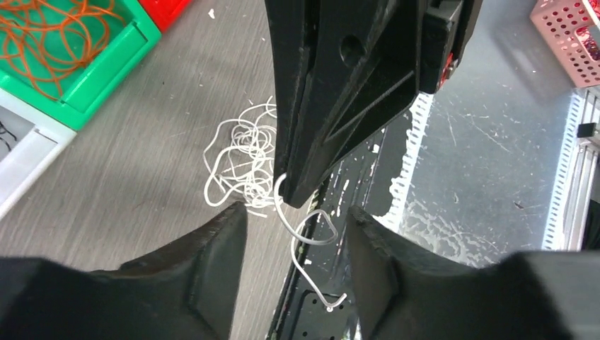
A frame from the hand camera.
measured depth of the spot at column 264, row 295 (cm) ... 36
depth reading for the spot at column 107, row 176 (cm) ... 30
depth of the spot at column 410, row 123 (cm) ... 45
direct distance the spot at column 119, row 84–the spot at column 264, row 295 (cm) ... 28
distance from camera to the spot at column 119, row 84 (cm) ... 31
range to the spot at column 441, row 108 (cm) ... 47
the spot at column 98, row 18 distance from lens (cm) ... 29
